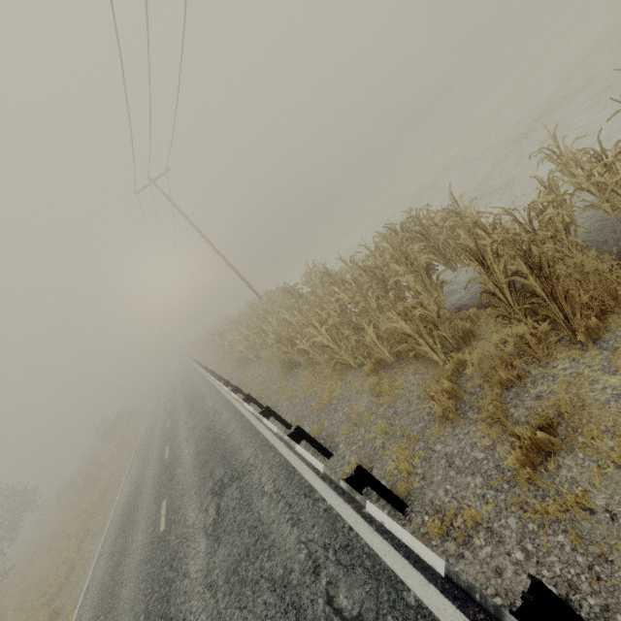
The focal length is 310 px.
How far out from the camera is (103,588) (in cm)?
876

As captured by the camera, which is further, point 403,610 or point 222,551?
point 222,551

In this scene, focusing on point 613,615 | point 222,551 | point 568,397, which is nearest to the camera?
point 613,615

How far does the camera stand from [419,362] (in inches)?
233

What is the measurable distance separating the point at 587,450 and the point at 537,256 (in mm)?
2211

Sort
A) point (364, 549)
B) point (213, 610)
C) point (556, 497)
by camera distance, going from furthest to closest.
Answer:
1. point (213, 610)
2. point (364, 549)
3. point (556, 497)

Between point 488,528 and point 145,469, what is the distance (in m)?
17.0

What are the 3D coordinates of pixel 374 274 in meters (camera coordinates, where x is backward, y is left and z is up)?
(-8.49, -1.74, 1.00)

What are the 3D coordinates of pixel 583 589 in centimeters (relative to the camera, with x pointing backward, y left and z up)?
(-241, -212, -217)

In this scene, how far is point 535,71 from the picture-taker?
1844 centimetres

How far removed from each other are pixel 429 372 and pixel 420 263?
2198mm

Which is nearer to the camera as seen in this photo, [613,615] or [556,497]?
[613,615]

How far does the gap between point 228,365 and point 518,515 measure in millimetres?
18974

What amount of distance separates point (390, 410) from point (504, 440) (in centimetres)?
206

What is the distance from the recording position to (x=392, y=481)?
14.5 ft

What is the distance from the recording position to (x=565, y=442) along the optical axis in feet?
10.5

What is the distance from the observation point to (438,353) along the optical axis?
532 centimetres

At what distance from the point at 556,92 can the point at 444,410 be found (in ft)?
50.0

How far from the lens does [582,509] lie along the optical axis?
2.75 metres

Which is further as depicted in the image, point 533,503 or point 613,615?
point 533,503

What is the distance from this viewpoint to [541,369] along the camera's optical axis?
3.99 metres
